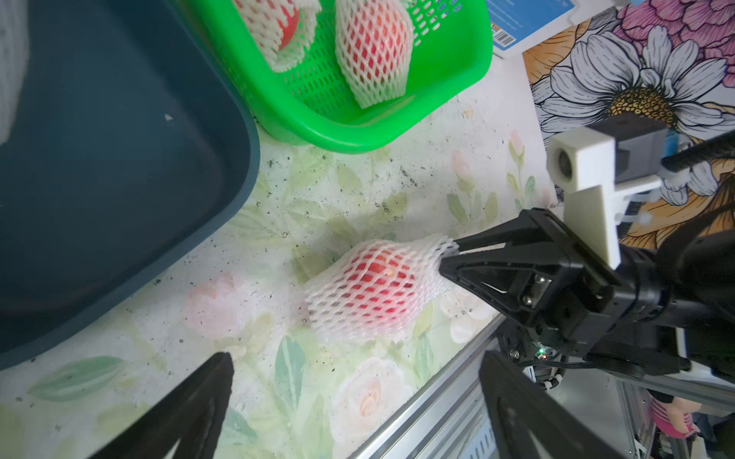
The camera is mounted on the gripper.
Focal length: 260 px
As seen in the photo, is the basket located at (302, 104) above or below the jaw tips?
above
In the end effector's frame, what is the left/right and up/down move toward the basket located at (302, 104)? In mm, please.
30 mm to the left / 79 mm up
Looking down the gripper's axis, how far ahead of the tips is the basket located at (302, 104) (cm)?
8.4 cm
